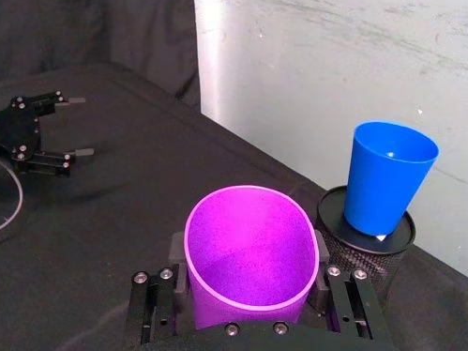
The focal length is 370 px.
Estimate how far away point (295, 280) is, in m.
0.159
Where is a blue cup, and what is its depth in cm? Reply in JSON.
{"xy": [392, 160], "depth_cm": 26.4}
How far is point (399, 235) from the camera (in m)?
0.313
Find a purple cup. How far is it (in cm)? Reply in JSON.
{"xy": [250, 238], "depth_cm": 17.1}
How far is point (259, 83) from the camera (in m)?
0.945
